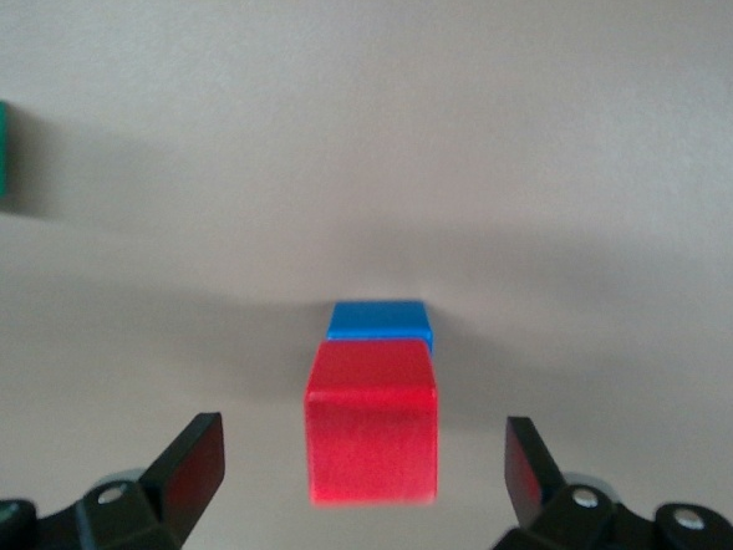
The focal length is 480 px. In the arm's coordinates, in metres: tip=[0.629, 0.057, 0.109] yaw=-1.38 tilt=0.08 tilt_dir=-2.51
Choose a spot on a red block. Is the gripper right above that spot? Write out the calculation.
Red block: at (371, 388)
Where the gripper would land: (370, 404)
Error right in the image ~ 0.000 m
Error up in the image ~ 0.004 m
Image right, in the arm's axes = (cos(yaw), sin(yaw)) = (cos(-1.38), sin(-1.38)) = (0.190, -0.982)
Image up, in the arm's axes = (-sin(yaw), cos(yaw)) = (0.982, 0.190)
Move = error right * image right + error up * image up = 0.000 * (0.190, -0.982) + 0.004 * (0.982, 0.190) = (0.004, 0.001) m
Goal = tip + move = (0.629, 0.057) + (0.004, 0.001) = (0.633, 0.058) m
Length of the move = sqrt(0.004**2 + 0.001**2) = 0.004 m
Lined up (within 0.02 m)? 0.004 < 0.02, so yes
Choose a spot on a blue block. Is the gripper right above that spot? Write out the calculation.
Blue block: at (357, 320)
Where the gripper would land: (370, 404)
Error right in the image ~ -0.007 m
Error up in the image ~ 0.013 m
Image right, in the arm's axes = (cos(yaw), sin(yaw)) = (cos(-1.38), sin(-1.38)) = (0.190, -0.982)
Image up, in the arm's axes = (-sin(yaw), cos(yaw)) = (0.982, 0.190)
Move = error right * image right + error up * image up = -0.007 * (0.190, -0.982) + 0.013 * (0.982, 0.190) = (0.011, 0.009) m
Goal = tip + move = (0.629, 0.057) + (0.011, 0.009) = (0.640, 0.066) m
Length of the move = sqrt(0.011**2 + 0.009**2) = 0.014 m
Lined up (within 0.02 m)? 0.014 < 0.02, so yes
